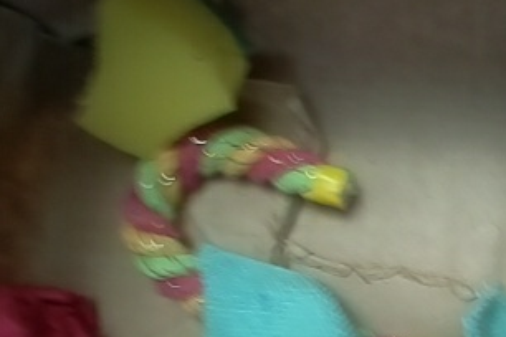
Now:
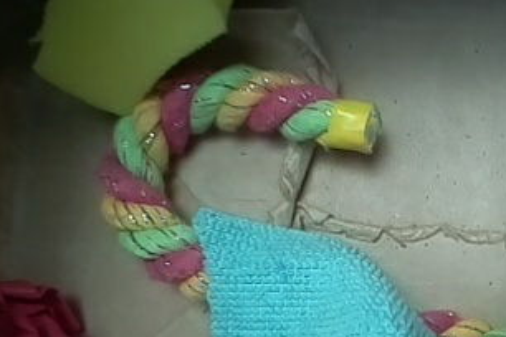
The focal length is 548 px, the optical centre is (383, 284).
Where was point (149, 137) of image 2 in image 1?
[166, 181]
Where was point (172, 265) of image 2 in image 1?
[176, 287]
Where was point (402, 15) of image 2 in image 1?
[382, 90]
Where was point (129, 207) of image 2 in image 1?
[143, 236]
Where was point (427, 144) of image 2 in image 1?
[394, 200]
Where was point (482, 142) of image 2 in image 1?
[439, 203]
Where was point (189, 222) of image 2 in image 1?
[193, 251]
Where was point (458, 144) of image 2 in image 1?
[420, 203]
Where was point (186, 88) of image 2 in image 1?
[199, 143]
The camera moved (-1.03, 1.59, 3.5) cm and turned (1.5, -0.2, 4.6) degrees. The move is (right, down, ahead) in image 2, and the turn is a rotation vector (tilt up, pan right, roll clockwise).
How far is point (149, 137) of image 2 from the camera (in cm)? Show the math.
In image 1: (166, 181)
Lens distortion: small
Without the rotation = (166, 181) rotated by (-1.5, 0.2, -4.6) degrees = (162, 213)
Parallax in y = 213 - 137 = 76 px
Pixels from centre = 213 - 284 = -71 px
Depth = (focal length * move down - pixels from centre * move ahead) / parallax = (548 * 1.59 - (-71) * 3.5) / 76 = (871.32 - (-248.5)) / 76 = 1119.82 / 76 = 14.7 cm
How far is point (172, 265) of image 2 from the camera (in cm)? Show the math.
In image 1: (176, 287)
Lens distortion: small
Without the rotation = (176, 287) rotated by (-1.5, 0.2, -4.6) degrees = (179, 318)
Parallax in y = 318 - 265 = 53 px
Pixels from centre = 318 - 284 = 34 px
Depth = (focal length * move down - pixels from centre * move ahead) / parallax = (548 * 1.59 - 34 * 3.5) / 53 = (871.32 - 119) / 53 = 752.32 / 53 = 14.2 cm
